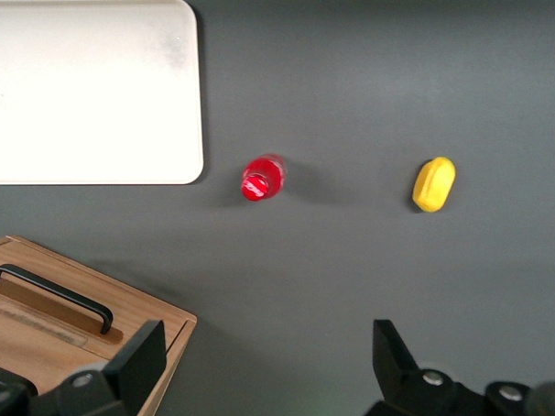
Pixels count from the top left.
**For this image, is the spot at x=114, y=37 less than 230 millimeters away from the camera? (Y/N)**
N

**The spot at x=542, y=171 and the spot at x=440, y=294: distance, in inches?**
9.8 inches

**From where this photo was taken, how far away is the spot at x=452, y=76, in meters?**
0.510 meters

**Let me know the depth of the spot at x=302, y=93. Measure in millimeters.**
526 millimeters

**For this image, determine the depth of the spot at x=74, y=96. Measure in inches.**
21.4 inches

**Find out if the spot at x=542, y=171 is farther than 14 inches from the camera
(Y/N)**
Y

